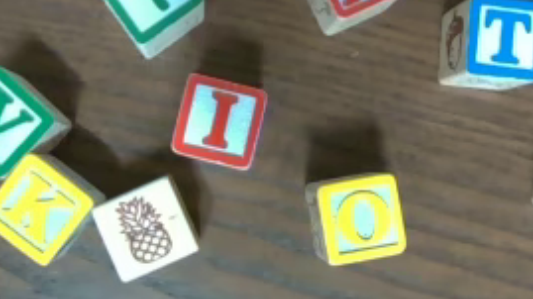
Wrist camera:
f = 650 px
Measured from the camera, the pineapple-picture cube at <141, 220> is 0.23 metres away.
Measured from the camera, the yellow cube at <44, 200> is 0.23 metres away.
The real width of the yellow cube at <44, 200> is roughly 0.03 metres.
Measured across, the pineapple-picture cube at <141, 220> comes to 0.03 metres.
